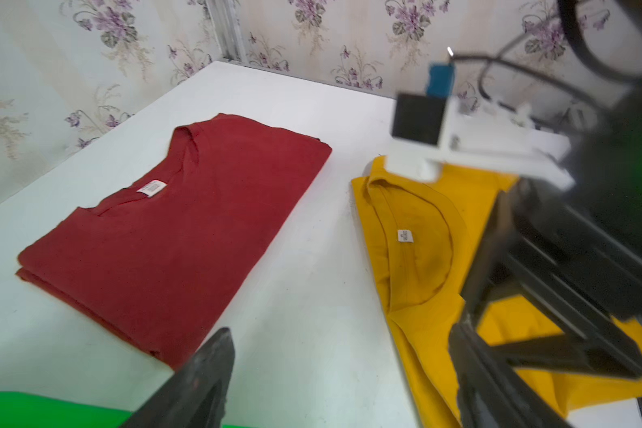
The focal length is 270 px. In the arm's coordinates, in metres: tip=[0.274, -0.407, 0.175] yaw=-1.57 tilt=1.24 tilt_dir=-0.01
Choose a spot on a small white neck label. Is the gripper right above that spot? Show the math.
Small white neck label: at (154, 187)
Going straight down, the gripper lands at: (338, 407)
Error right in the picture ≈ -0.240 m
Error up in the picture ≈ 0.208 m
Picture right, in the arm's axes = (cos(yaw), sin(yaw)) = (cos(-1.57), sin(-1.57)) = (0.001, -1.000)
Picture up, in the arm's axes = (-sin(yaw), cos(yaw)) = (1.000, 0.001)
Move = error right × picture right + error up × picture up = -0.240 × (0.001, -1.000) + 0.208 × (1.000, 0.001) = (0.208, 0.240) m
Goal = tip + move = (0.274, -0.407) + (0.208, 0.240) = (0.482, -0.167) m
Distance to move = √(0.208² + 0.240²) = 0.318 m
Lined up (within 0.02 m)? 0.318 ≥ 0.02, so no
